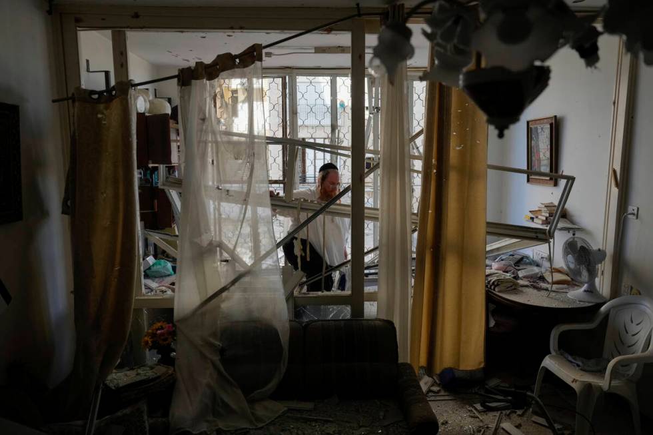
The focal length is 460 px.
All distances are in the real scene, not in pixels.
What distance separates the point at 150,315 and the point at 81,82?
1.54 meters

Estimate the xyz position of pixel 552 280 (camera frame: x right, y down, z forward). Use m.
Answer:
(1.48, 0.42, 3.00)

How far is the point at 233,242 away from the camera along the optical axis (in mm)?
2223

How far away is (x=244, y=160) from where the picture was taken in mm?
2184

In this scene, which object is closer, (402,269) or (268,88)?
(402,269)

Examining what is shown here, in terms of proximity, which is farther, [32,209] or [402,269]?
[402,269]

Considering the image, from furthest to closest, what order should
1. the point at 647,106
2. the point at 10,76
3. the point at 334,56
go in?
1. the point at 334,56
2. the point at 647,106
3. the point at 10,76

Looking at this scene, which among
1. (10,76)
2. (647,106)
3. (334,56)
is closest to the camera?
(10,76)

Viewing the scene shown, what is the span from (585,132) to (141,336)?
329 cm

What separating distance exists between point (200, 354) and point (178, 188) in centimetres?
104

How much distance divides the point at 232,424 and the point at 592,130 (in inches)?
114

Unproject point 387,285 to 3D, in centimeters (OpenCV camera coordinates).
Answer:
(37, 41, 277)

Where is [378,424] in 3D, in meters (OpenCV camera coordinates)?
(0.25, 0.99, 2.19)

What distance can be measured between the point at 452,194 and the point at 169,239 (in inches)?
78.6

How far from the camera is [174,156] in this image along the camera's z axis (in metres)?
3.47

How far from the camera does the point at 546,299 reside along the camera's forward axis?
9.38ft

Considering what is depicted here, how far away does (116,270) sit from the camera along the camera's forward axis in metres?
2.17

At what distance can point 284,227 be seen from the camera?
4.04 meters

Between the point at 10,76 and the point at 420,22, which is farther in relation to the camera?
the point at 420,22

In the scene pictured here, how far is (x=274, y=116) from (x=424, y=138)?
237 cm

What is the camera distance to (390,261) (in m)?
2.75

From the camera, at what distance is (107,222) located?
7.07 ft

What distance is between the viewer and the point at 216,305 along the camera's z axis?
2221 millimetres
